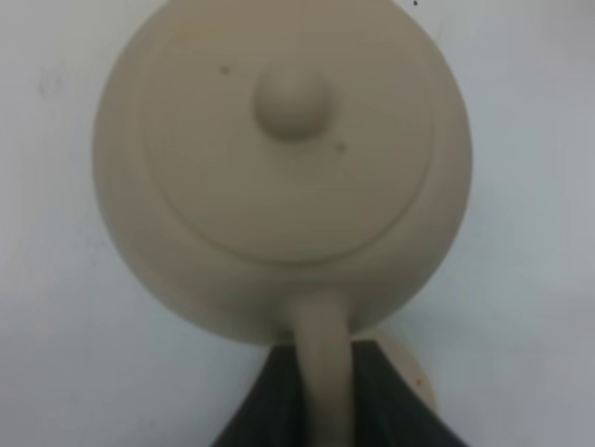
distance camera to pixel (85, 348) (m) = 0.275
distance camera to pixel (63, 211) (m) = 0.277
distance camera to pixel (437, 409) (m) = 0.342
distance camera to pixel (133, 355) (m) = 0.284
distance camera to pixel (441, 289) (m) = 0.353
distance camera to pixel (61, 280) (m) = 0.275
